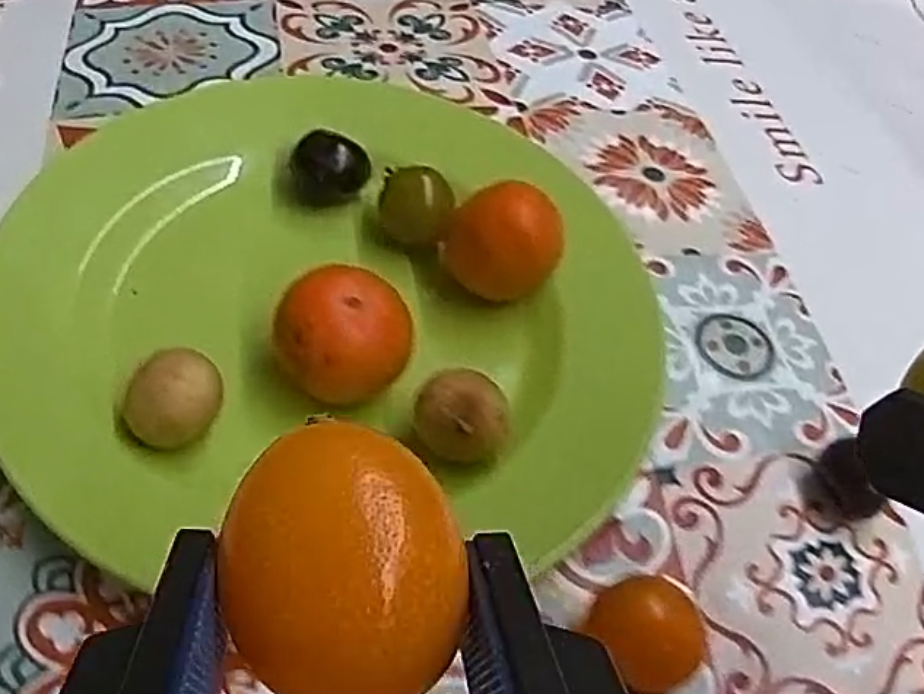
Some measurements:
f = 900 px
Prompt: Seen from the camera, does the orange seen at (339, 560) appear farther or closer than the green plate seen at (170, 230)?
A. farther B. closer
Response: B.

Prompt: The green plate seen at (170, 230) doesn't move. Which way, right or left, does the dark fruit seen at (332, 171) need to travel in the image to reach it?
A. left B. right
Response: A.

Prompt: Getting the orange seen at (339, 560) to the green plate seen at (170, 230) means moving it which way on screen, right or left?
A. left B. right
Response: A.

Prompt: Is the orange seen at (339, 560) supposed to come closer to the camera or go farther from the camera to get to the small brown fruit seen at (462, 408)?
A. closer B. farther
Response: B.

